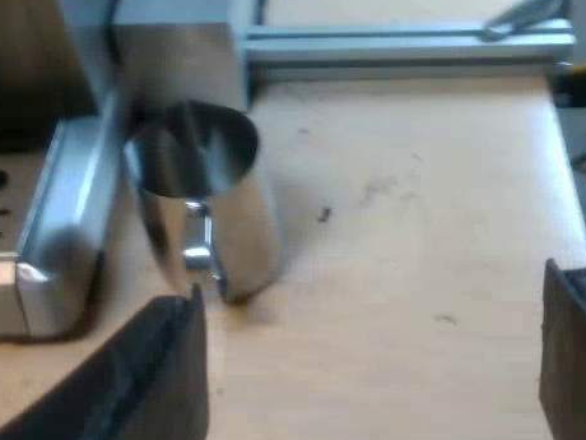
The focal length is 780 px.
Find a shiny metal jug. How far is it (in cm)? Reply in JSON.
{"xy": [194, 158], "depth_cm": 45.1}
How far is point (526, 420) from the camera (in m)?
0.401
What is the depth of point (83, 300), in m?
0.436
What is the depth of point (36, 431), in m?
0.077
